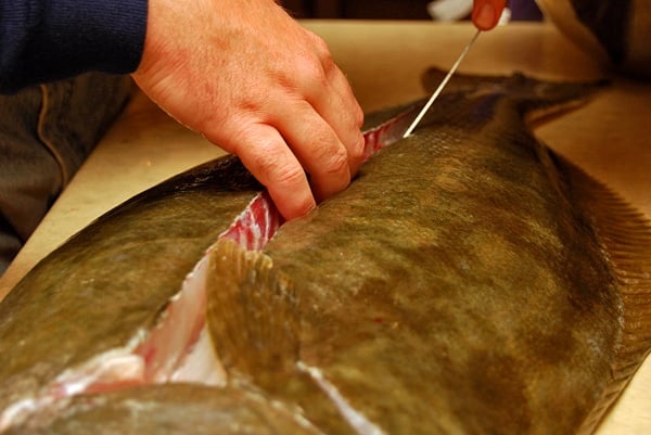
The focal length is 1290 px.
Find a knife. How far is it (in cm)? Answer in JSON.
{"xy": [441, 87], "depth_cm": 101.3}
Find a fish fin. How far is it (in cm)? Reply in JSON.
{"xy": [519, 91], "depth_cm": 121.4}
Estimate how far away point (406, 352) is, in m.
0.71
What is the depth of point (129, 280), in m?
0.72
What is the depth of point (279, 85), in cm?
81.8
